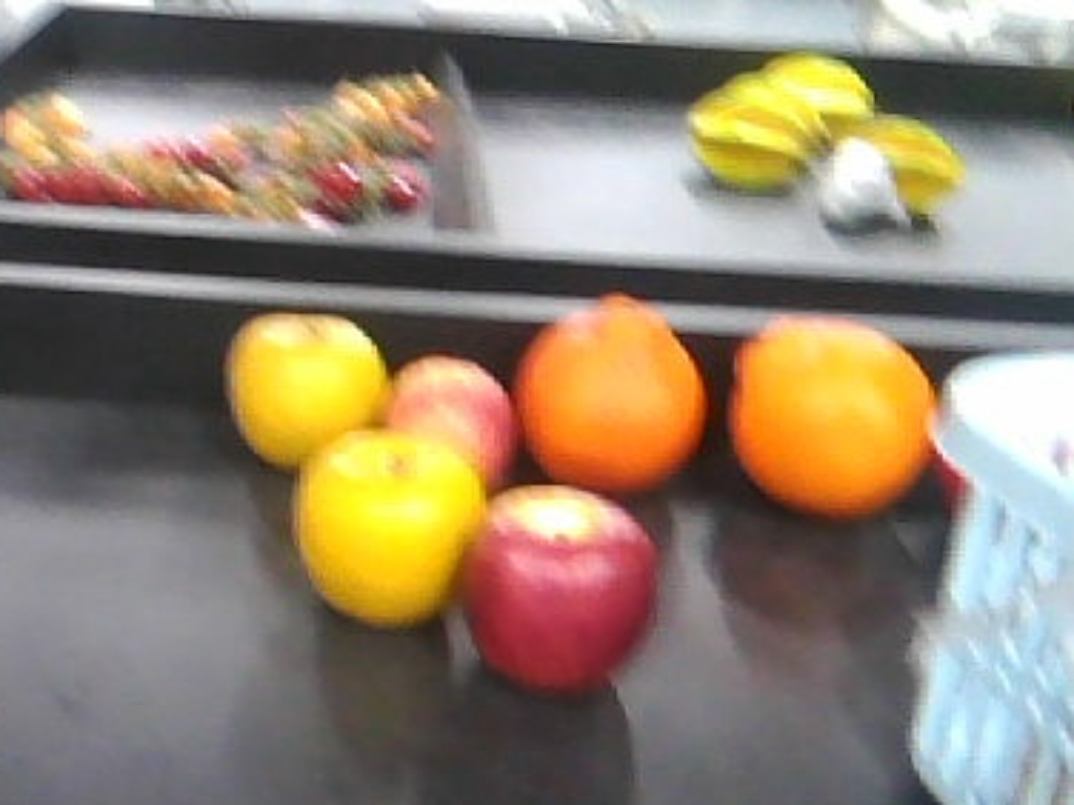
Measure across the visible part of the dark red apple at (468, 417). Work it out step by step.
Real size ≈ 7.2 cm
Edges: (397, 372), (515, 447)
Size in pixels = √((515 − 397)² + (447 − 372)²) = 140 px
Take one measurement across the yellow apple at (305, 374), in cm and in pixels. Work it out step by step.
Real size ≈ 8.1 cm
Edges: (232, 416), (369, 340)
Size in pixels = √((369 − 232)² + (416 − 340)²) = 157 px
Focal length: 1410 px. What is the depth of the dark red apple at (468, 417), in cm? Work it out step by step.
Distance = focal length × real size / size in pixels = 1410 × 7.2 / 140 = 72.5 cm
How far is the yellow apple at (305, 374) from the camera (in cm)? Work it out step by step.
Distance = focal length × real size / size in pixels = 1410 × 8.1 / 157 = 72.7 cm
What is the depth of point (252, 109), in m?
1.394
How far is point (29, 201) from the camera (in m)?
1.072
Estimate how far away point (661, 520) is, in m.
0.726
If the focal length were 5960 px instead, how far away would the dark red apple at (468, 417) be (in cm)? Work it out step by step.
Distance = focal length × real size / size in pixels = 5960 × 7.2 / 140 = 306.5 cm
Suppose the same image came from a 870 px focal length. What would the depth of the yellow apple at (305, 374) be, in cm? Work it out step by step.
Distance = focal length × real size / size in pixels = 870 × 8.1 / 157 = 44.9 cm
